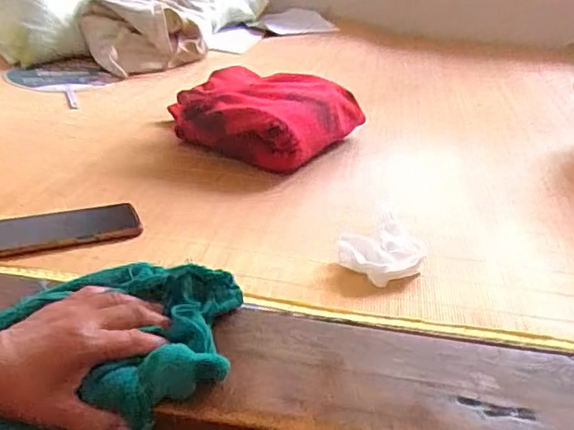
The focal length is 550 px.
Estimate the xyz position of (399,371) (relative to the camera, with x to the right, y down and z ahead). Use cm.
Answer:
(9.4, 13.1, 44.6)

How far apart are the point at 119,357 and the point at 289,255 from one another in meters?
0.267

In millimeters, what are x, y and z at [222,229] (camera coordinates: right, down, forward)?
(-80, 19, 697)

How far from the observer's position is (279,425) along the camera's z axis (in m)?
0.390

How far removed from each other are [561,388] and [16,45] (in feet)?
4.577

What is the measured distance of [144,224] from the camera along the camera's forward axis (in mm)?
689

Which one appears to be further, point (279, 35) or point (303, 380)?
point (279, 35)

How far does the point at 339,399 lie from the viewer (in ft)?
1.376

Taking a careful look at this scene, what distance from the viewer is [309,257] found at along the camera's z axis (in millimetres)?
628

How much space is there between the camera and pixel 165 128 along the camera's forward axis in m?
1.034

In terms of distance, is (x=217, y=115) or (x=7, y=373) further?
(x=217, y=115)

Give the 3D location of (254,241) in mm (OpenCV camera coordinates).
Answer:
(-38, 33, 661)

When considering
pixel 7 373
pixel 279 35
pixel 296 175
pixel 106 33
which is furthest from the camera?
pixel 279 35

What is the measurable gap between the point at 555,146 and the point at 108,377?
1054 mm

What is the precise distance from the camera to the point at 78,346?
392mm

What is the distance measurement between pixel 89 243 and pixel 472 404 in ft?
1.493

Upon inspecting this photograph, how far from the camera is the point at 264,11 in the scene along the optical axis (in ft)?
6.696

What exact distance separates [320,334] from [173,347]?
14.2 centimetres

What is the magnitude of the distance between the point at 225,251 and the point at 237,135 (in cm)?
28.4

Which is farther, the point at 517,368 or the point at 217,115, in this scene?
the point at 217,115

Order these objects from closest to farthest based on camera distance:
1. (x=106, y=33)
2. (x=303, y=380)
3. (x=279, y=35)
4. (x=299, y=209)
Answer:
(x=303, y=380), (x=299, y=209), (x=106, y=33), (x=279, y=35)

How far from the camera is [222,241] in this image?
66.8 cm

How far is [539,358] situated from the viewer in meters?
0.469
